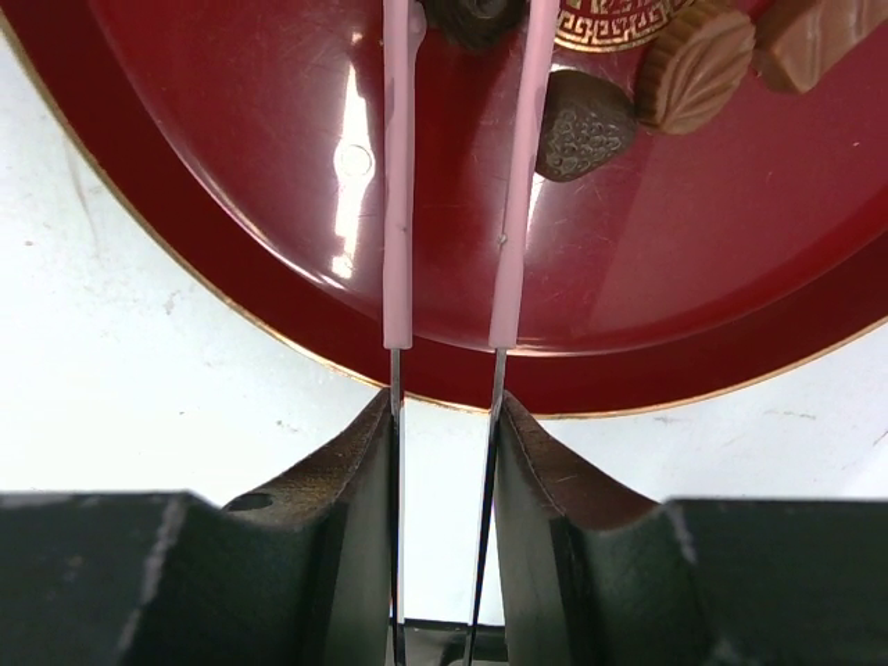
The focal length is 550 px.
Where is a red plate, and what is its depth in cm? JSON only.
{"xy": [719, 255], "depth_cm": 18.8}
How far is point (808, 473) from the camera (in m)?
0.252
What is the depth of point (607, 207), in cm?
17.8
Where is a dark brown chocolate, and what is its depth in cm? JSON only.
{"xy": [587, 131], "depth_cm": 14.7}
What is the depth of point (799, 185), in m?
0.175
